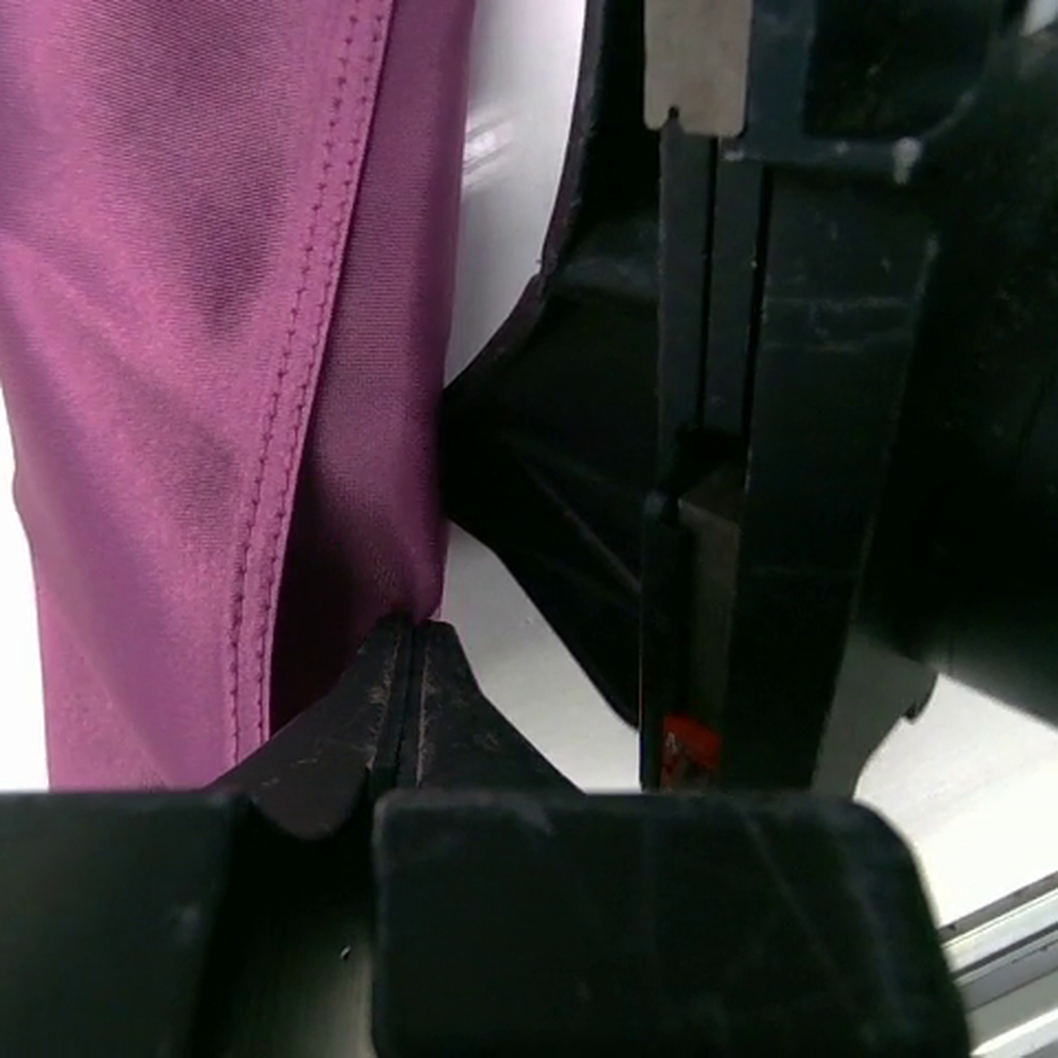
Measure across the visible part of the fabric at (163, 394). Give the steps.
Real size ≈ 7.8 cm
Edges: (5, 394), (437, 394)
Size in pixels = 437 − 5 = 432 px
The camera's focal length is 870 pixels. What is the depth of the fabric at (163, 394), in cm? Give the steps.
Depth = focal length × real size ÷ size in pixels = 870 × 7.8 ÷ 432 = 15.7 cm
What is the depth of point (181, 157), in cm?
14.2
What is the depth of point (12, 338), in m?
0.151
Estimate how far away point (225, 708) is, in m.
0.148
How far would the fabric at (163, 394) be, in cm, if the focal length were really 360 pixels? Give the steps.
Depth = focal length × real size ÷ size in pixels = 360 × 7.8 ÷ 432 = 6.5 cm
